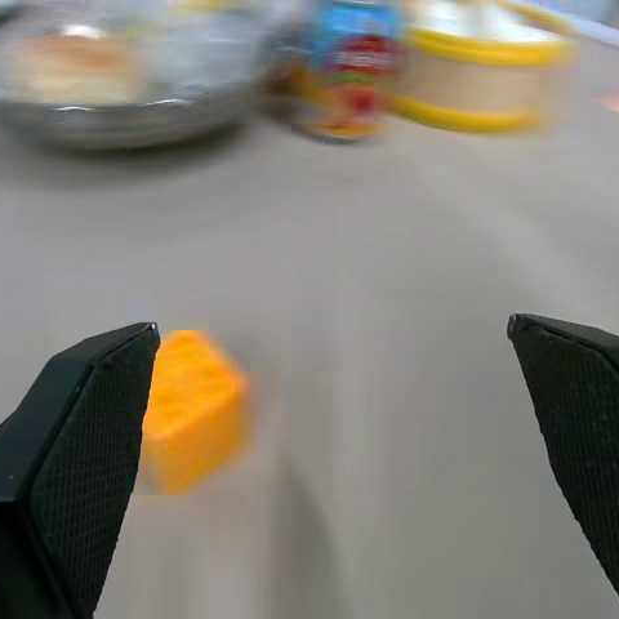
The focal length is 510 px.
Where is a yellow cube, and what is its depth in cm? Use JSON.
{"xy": [195, 426], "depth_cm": 14.7}
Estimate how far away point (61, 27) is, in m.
0.309
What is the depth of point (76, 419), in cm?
6.5
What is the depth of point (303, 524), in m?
0.157
